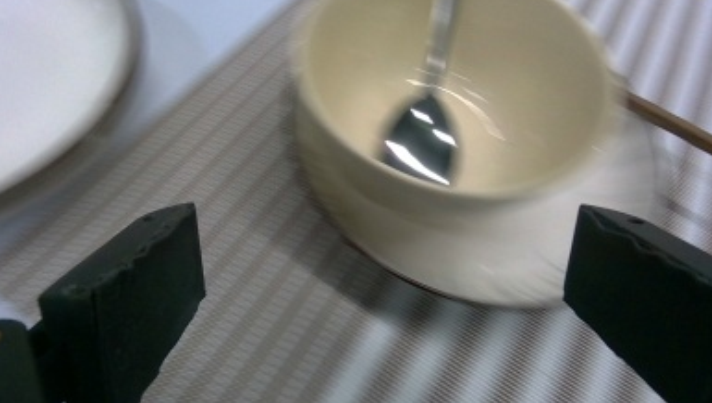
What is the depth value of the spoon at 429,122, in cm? 17.7 centimeters
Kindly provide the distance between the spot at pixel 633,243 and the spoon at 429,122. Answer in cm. 11.2 centimeters
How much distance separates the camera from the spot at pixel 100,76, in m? 0.196 meters
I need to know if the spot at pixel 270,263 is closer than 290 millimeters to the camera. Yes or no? Yes
